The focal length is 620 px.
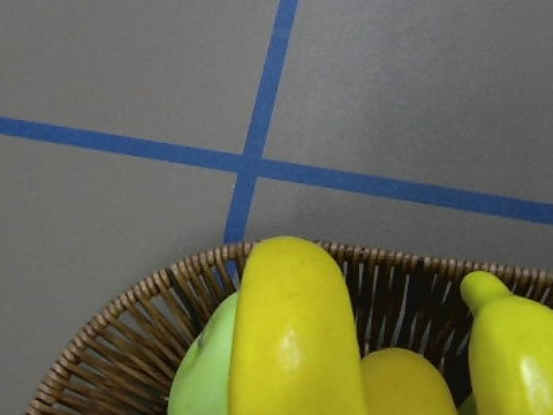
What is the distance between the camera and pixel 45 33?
348mm

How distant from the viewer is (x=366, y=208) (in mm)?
304

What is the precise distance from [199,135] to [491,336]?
7.70 inches

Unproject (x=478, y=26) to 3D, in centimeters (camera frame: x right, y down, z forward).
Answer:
(10.3, -9.3, 33.0)

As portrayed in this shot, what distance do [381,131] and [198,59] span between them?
0.10 metres

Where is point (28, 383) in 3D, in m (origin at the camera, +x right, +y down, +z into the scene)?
(-0.119, 0.085, 0.289)

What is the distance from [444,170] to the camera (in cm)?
30.7

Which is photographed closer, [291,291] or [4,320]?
[291,291]

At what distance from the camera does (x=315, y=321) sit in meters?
0.15

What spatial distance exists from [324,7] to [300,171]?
0.10m

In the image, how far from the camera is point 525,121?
312 mm

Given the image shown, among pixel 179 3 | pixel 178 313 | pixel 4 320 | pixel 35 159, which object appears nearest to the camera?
pixel 178 313

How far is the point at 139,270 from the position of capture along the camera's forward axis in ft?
0.99

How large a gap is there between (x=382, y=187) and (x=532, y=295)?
8.9 cm

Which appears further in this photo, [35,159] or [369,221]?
[35,159]

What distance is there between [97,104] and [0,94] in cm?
5.7

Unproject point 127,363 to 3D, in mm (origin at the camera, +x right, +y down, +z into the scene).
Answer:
(-66, 68, 267)

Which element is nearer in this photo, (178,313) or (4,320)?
(178,313)

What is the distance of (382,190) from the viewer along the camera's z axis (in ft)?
1.01

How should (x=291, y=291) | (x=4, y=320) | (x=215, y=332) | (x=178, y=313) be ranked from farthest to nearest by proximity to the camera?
(x=4, y=320)
(x=178, y=313)
(x=215, y=332)
(x=291, y=291)

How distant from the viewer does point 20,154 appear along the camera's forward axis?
0.33m

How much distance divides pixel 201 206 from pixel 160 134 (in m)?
0.05

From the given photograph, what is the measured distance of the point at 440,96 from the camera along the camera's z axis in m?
0.32
